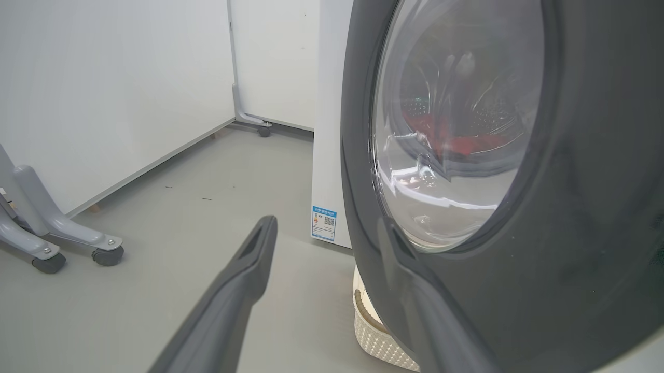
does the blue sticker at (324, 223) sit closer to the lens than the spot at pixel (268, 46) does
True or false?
true

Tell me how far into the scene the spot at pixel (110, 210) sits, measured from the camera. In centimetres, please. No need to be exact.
78 centimetres

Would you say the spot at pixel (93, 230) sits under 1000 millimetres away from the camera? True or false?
true

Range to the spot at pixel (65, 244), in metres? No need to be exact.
0.65 metres

